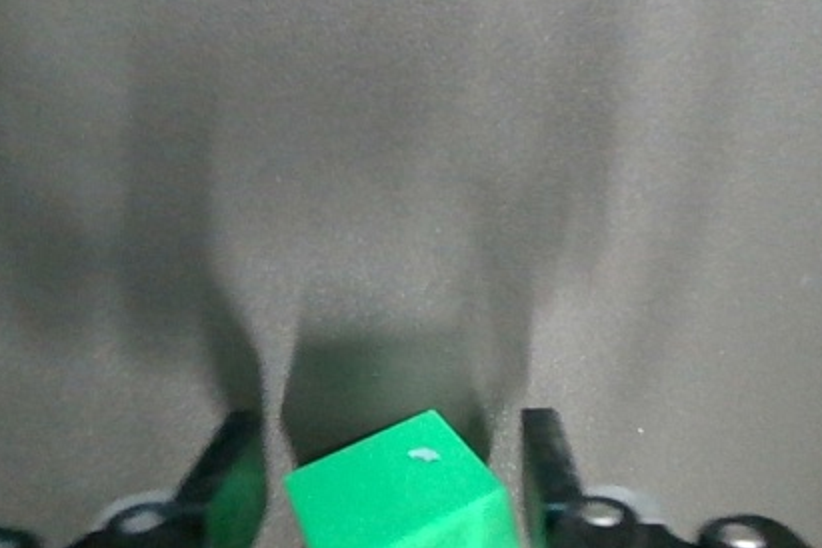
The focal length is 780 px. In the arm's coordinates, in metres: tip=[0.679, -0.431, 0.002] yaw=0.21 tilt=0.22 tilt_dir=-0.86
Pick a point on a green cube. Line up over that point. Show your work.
Green cube: at (407, 523)
Spot straight below the gripper: (393, 483)
Error right in the image ≈ 0.001 m
Error up in the image ≈ 0.014 m (measured parallel to the ground, though from here the point appears below the landing spot)
Image right, in the arm's axes = (cos(yaw), sin(yaw)) = (cos(0.21), sin(0.21)) = (0.978, 0.208)
Image up, in the arm's axes = (-sin(yaw), cos(yaw)) = (-0.208, 0.978)
Move = error right × image right + error up × image up = 0.001 × (0.978, 0.208) + 0.014 × (-0.208, 0.978) = (-0.002, 0.014) m
Target = tip + move = (0.679, -0.431) + (-0.002, 0.014) = (0.677, -0.417) m
Length of the move = √((-0.002)² + 0.014²) = 0.014 m
Lined up before the move (within 0.02 m)? 0.014 < 0.02, so yes
